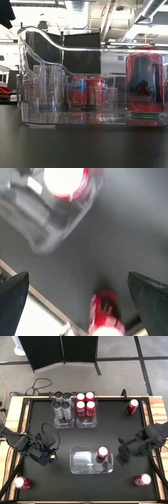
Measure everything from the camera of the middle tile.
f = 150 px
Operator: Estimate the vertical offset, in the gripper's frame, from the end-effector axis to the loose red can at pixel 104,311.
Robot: That's 152 mm down, gripper frame.
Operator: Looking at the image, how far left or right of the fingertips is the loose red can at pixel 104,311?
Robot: It's 69 mm right.
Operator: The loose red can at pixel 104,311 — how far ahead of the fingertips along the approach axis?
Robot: Estimated 137 mm.
